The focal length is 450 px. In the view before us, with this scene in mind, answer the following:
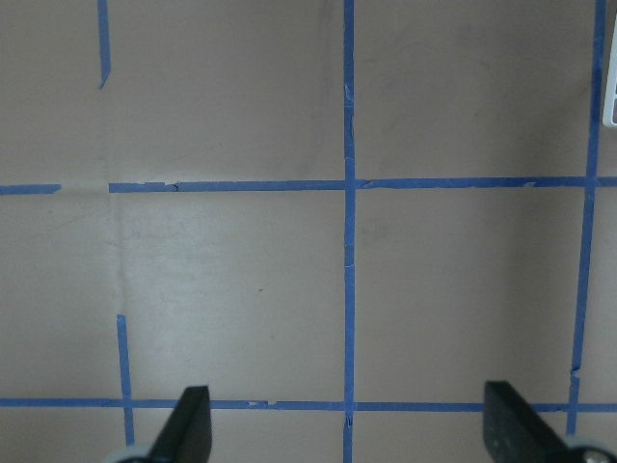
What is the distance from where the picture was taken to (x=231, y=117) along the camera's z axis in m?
0.451

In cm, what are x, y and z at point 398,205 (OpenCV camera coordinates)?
(9.0, -2.6, 45.6)

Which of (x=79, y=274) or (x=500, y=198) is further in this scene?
(x=79, y=274)

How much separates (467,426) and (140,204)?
0.423 meters

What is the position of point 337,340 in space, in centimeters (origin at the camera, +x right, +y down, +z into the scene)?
(2.9, 11.6, 47.9)

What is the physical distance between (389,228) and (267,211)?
12.7cm

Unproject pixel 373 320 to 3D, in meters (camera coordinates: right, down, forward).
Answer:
(0.067, 0.094, 0.474)

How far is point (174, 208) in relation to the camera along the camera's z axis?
46.7 centimetres

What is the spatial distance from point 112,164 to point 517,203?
1.359 ft

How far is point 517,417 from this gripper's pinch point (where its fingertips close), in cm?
5.9

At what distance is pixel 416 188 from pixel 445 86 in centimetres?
10.2

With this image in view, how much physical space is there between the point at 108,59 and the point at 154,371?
0.332 metres

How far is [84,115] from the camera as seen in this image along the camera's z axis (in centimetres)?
45.8

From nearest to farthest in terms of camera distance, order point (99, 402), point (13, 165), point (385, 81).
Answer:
point (385, 81)
point (13, 165)
point (99, 402)

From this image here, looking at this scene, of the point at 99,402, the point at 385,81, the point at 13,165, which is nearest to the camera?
the point at 385,81

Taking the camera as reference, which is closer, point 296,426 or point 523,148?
point 523,148

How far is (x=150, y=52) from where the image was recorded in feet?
1.463

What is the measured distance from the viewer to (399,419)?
1.600ft

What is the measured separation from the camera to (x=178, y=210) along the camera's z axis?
0.467m

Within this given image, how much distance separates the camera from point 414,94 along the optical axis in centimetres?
44.0

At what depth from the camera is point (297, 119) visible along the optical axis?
0.448 m

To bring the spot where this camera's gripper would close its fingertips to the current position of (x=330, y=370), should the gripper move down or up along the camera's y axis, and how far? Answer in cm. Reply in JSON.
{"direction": "down", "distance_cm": 9.3}

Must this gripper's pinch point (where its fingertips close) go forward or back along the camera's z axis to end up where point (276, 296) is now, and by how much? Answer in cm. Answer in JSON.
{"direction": "forward", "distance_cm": 31.5}

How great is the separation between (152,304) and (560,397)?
447 mm

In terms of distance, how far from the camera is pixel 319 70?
441mm

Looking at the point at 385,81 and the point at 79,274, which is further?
the point at 79,274

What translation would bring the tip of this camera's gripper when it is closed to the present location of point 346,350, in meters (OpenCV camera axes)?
(0.027, 0.070, 0.320)
